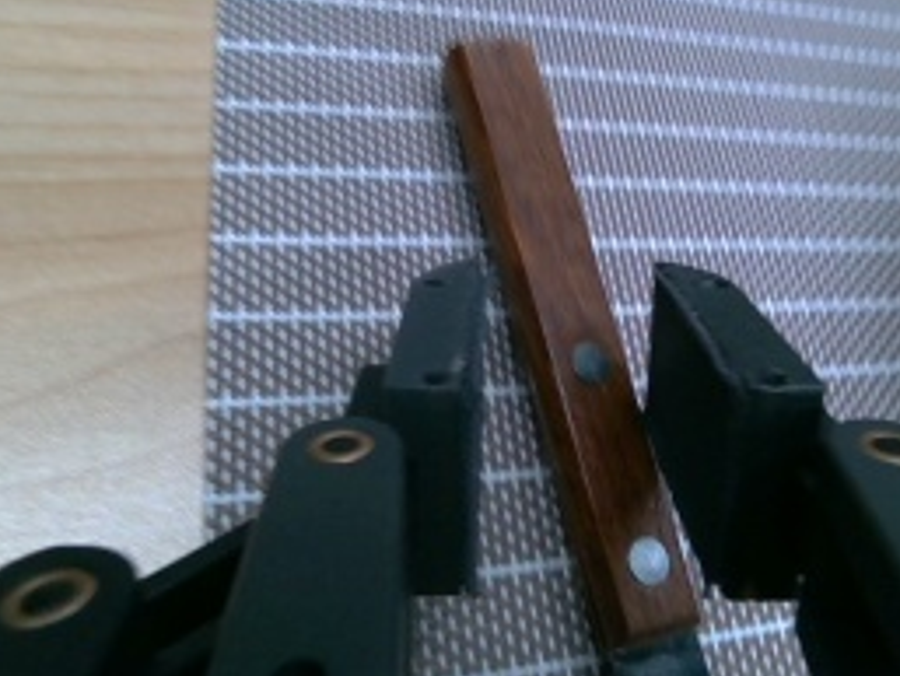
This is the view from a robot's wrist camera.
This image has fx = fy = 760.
The estimated width of the wooden-handled knife near 569,352 is 1.3cm.
The direct distance between the striped placemat near 845,141 and the wooden-handled knife near 569,352 works out to 10.5cm.
For the wooden-handled knife near 569,352 versus the striped placemat near 845,141, the deeper object is the striped placemat.
